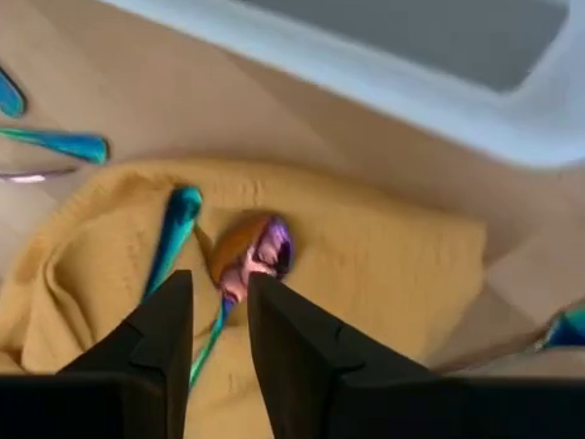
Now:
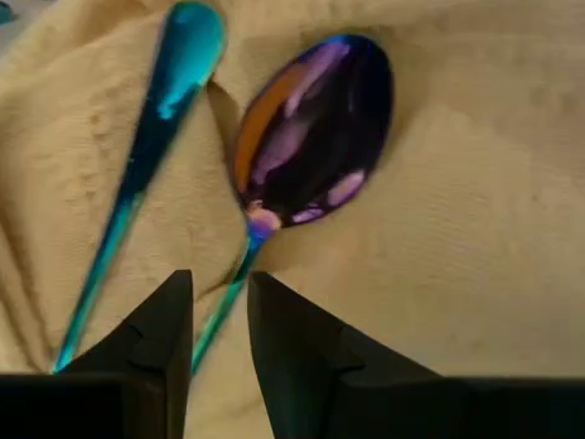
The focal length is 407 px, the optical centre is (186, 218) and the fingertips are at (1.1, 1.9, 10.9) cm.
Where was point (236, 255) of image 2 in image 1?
[214, 315]
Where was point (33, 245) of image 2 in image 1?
[95, 312]
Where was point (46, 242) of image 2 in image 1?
[103, 311]
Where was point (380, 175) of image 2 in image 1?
[288, 278]
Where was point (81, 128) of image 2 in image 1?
[122, 251]
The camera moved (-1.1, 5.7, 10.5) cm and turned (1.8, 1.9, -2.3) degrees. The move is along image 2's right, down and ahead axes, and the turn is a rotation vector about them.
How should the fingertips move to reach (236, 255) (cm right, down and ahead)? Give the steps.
In image 1: (214, 315)
Lens distortion: small
Without the rotation = (214, 315) rotated by (-1.8, -1.9, 2.3) degrees = (196, 329)
Disparity in y = 329 - 255 = 74 px
Pixels from centre = 329 - 218 = 111 px
Depth = (focal length * move down - pixels from centre * move ahead) / disparity = (407 * 5.7 - 111 * 10.5) / 74 = (2319.9 - 1165.5) / 74 = 1154.4 / 74 = 15.6 cm
Right of the camera = (x - centre x) * depth / focal length = (236 - 186) * 15.6 / 407 = 1.9 cm
Down from the camera = (y - centre y) * depth / focal length = (255 - 218) * 15.6 / 407 = 1.4 cm
Offset = (right, down, depth) - fingertips = (1.9, 1.4, 15.6) - (1.1, 1.9, 10.9) = (0.8, -0.5, 4.7) cm
Would closing now pinch that exact spot? no
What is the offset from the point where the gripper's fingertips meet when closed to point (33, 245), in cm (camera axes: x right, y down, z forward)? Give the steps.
In image 1: (95, 312)
Lens distortion: small
Without the rotation = (95, 312) rotated by (-1.8, -1.9, 2.3) degrees = (76, 322)
Disparity in y = 322 - 245 = 77 px
Pixels from centre = 322 - 218 = 104 px
Depth = (focal length * move down - pixels from centre * move ahead) / disparity = (407 * 5.7 - 104 * 10.5) / 77 = (2319.9 - 1092) / 77 = 1227.9 / 77 = 15.9 cm
Right of the camera = (x - centre x) * depth / focal length = (33 - 186) * 15.9 / 407 = -6.0 cm
Down from the camera = (y - centre y) * depth / focal length = (245 - 218) * 15.9 / 407 = 1.1 cm
Offset = (right, down, depth) - fingertips = (-6.0, 1.1, 15.9) - (1.1, 1.9, 10.9) = (-7.1, -0.8, 5.0) cm
Would closing now pinch that exact spot? no
